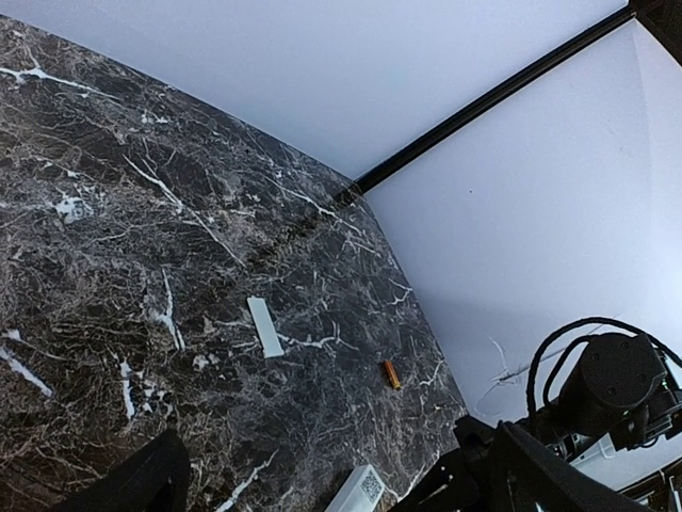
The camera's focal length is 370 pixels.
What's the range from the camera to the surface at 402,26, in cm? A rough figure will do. I'd estimate 53 centimetres.
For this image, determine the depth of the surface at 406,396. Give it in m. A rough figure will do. It's roughly 0.51 metres from the lens.
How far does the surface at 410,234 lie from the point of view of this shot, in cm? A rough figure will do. It's about 91 centimetres away.
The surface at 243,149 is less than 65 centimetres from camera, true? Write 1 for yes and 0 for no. 1
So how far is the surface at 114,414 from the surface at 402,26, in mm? Looks like 656 millimetres.
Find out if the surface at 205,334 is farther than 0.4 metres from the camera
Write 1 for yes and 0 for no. 0
